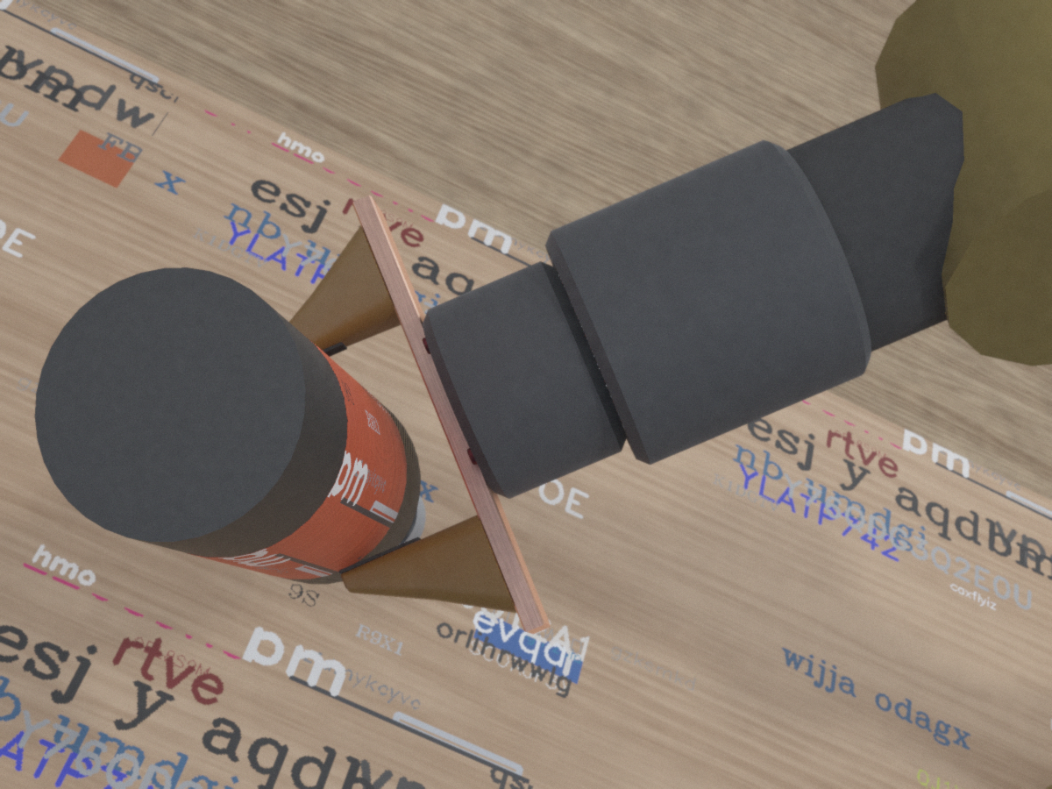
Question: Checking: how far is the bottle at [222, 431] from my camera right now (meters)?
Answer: 0.33

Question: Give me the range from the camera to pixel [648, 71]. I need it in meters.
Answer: 2.55

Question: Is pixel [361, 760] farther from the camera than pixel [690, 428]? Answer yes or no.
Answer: Yes

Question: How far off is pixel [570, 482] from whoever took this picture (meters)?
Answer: 0.83

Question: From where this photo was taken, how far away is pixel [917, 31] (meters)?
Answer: 0.44

